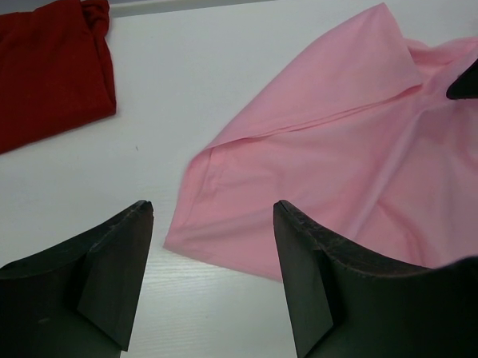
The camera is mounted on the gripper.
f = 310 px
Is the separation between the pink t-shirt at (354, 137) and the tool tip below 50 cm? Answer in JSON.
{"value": true}

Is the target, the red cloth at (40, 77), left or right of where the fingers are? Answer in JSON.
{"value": "left"}

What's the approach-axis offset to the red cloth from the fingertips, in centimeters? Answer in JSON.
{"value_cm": 30}

